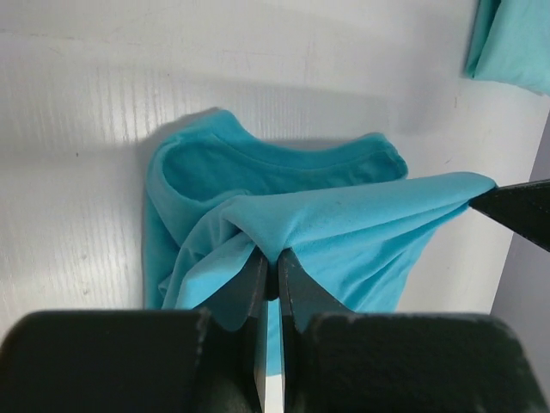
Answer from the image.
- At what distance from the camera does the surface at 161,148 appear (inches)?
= 7.7
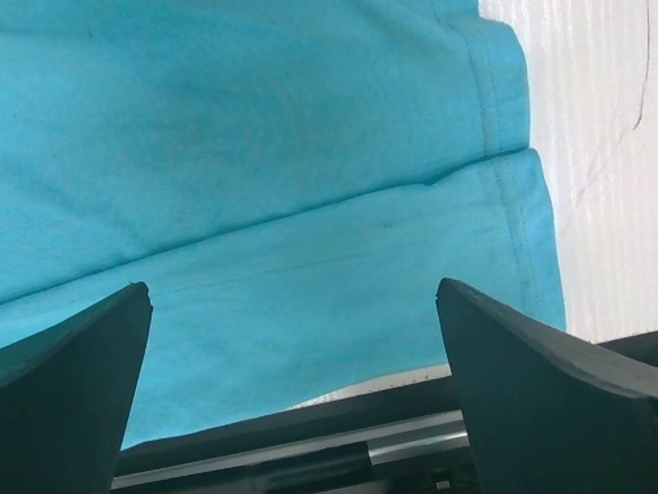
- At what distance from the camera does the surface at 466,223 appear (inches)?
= 9.3
